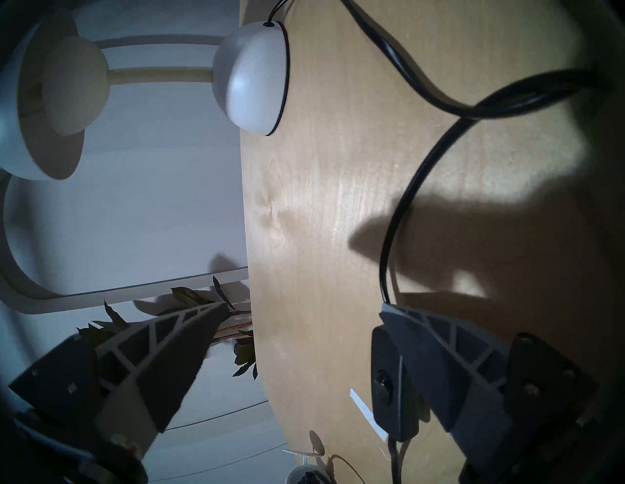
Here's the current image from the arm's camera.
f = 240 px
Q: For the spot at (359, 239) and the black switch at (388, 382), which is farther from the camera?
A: The spot at (359, 239) is the more distant one.
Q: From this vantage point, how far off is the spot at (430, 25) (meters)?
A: The spot at (430, 25) sits about 0.081 m away.
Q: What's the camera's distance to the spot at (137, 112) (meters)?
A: I'd say 1.035 m.
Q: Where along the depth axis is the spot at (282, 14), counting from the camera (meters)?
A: 0.193 m from the camera.
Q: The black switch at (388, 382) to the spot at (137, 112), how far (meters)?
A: Somewhere around 1.469 m.
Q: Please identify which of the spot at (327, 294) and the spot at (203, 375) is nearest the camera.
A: The spot at (327, 294) is in front.
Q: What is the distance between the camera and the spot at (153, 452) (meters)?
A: The depth is 1.478 m.
